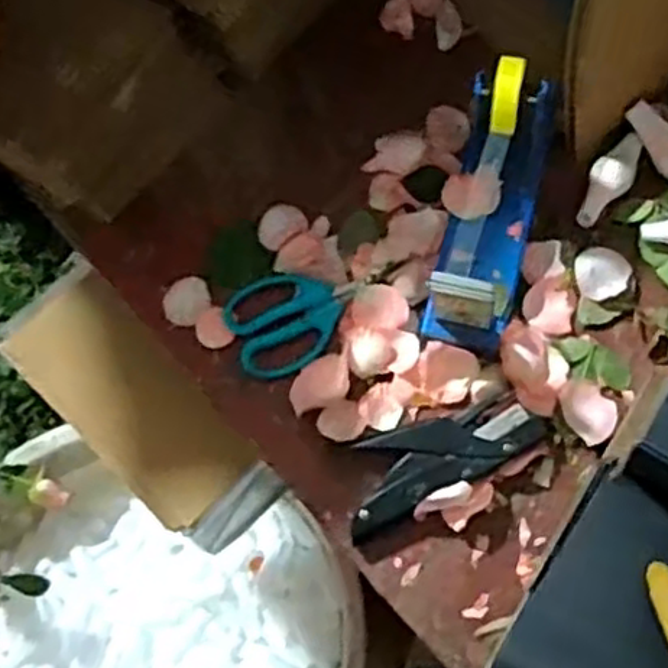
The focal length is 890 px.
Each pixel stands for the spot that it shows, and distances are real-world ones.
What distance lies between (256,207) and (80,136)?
146 mm

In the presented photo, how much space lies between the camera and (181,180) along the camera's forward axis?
0.744 m

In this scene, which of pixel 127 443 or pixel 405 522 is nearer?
pixel 405 522

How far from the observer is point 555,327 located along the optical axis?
0.662m

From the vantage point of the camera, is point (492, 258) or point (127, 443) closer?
point (492, 258)

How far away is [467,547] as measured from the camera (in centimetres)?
64.1

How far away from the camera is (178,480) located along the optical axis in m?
0.789

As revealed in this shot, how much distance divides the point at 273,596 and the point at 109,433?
0.564 m

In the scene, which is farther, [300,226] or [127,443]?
[127,443]

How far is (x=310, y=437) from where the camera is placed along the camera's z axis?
666 millimetres

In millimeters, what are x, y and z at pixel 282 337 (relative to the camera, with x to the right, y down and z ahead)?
(-36, 3, 696)

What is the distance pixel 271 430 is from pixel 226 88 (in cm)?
27.5

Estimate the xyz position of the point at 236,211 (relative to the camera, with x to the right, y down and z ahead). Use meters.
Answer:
(-0.076, -0.100, 0.747)

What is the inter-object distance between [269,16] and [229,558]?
78.3 centimetres

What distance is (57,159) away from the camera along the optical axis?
0.663 m

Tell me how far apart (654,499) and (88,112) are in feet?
1.546

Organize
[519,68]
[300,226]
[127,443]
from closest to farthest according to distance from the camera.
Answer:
[519,68] → [300,226] → [127,443]

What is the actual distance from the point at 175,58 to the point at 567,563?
46.1 cm

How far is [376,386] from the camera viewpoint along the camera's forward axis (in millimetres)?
674

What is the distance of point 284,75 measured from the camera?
29.20 inches

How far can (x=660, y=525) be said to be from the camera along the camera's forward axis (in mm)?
537

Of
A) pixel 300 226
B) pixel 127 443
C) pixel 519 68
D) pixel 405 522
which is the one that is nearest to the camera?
pixel 519 68

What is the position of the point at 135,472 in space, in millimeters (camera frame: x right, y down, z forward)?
(-163, 116, 787)
